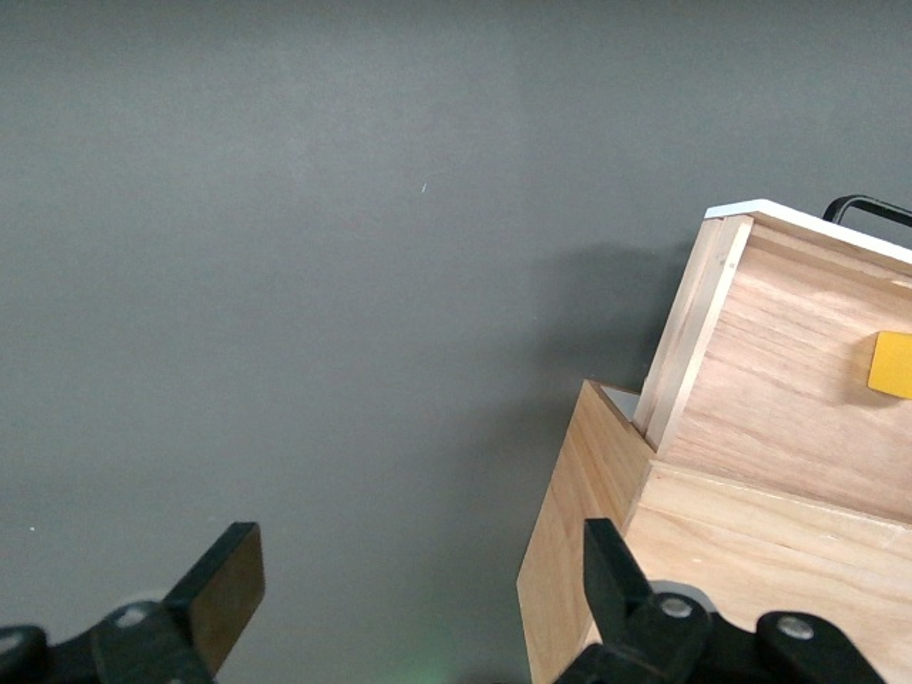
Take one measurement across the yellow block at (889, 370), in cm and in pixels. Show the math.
Physical size ≈ 5.1 cm
Edge pixels: (889, 332), (889, 394)
Size in the image = 394 - 332 = 62 px
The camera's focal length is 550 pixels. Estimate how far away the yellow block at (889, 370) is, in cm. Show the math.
Depth = focal length · physical size / size in the image = 550 · 5.1 / 62 = 45.2 cm
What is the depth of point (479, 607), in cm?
65.3
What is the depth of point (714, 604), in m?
0.40
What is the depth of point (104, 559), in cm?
63.5
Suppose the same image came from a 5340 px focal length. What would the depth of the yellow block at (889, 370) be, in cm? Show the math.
Depth = focal length · physical size / size in the image = 5340 · 5.1 / 62 = 439.3 cm
